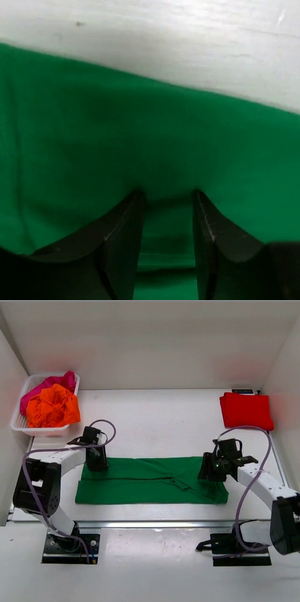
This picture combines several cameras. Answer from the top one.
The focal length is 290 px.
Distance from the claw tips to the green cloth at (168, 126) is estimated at 0.039 metres.
